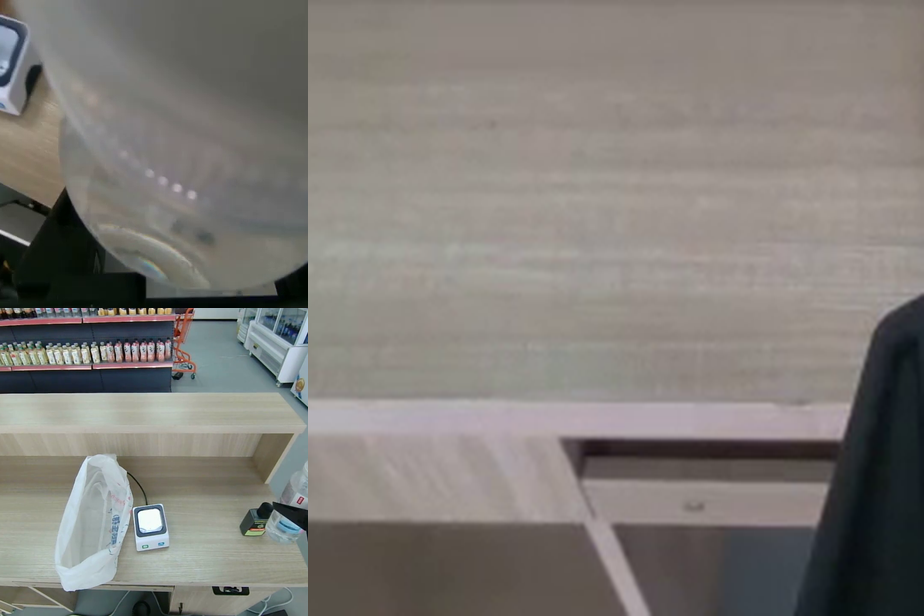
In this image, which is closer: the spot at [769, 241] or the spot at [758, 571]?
The spot at [769, 241], it seems.
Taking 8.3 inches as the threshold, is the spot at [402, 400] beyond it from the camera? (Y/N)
Y
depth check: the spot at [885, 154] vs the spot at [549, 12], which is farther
The spot at [549, 12] is further away.
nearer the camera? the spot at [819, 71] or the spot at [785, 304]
It looks like the spot at [785, 304] is nearer.
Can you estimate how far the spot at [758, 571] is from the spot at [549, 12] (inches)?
About 28.1 inches apart.
